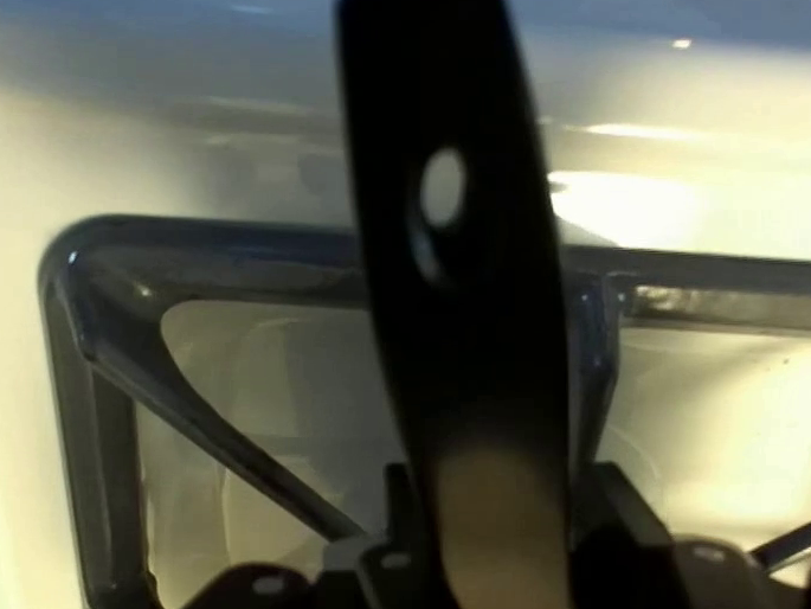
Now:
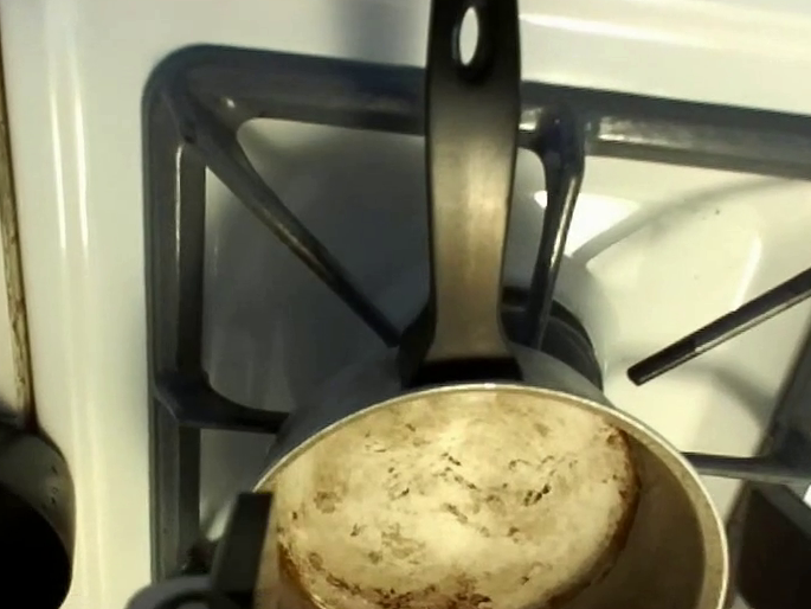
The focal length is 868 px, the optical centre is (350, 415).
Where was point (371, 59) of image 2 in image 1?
[330, 229]
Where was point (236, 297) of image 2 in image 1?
[184, 489]
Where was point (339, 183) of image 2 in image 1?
[303, 355]
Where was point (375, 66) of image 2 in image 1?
[336, 237]
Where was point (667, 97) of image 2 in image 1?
[726, 259]
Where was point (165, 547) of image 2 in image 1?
out of view
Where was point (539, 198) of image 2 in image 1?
hidden
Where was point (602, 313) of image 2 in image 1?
[640, 482]
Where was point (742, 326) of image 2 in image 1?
out of view
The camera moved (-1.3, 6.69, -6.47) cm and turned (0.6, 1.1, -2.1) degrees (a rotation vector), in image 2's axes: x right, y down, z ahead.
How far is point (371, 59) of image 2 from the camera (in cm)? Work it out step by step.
Match in image 1: (330, 229)
Lens distortion: small
Corrected for the turn = (330, 229) rotated by (-0.6, -1.1, 2.1) degrees = (320, 237)
Parallax in y = 237 − 59 = 178 px
Pixels from centre = 237 − 415 = -178 px
Depth = (focal length × move down − pixels from centre × move ahead) / parallax = (868 × 6.69 − (-178) × (-6.47)) / 178 = (5806.92 − 1151.66) / 178 = 4655.26 / 178 = 26.2 cm
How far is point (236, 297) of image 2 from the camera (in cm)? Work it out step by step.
Match in image 1: (184, 489)
Lens distortion: small
Corrected for the turn = (184, 489) rotated by (-0.6, -1.1, 2.1) degrees = (164, 492)
Parallax in y = 492 − 297 = 195 px
Pixels from centre = 492 − 415 = 77 px
Depth = (focal length × move down − pixels from centre × move ahead) / parallax = (868 × 6.69 − 77 × (-6.47)) / 195 = (5806.92 − (-498.19)) / 195 = 6305.11 / 195 = 32.3 cm
